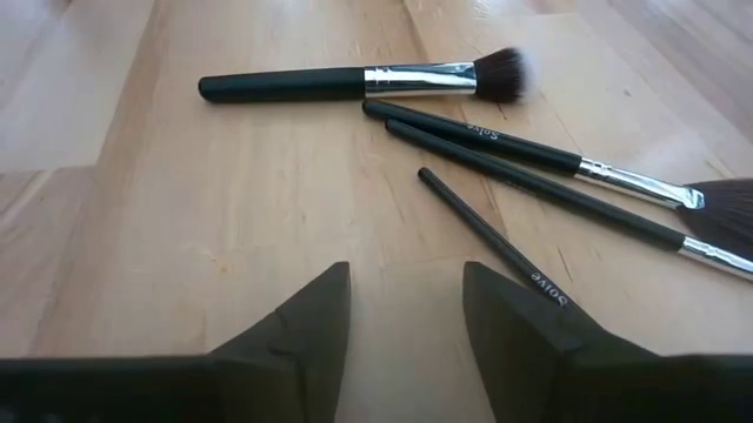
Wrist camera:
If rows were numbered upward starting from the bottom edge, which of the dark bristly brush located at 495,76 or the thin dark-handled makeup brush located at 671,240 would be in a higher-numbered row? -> the dark bristly brush
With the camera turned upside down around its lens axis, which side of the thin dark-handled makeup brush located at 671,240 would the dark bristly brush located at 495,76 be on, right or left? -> right
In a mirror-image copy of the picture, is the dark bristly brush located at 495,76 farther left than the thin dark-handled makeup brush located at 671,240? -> no
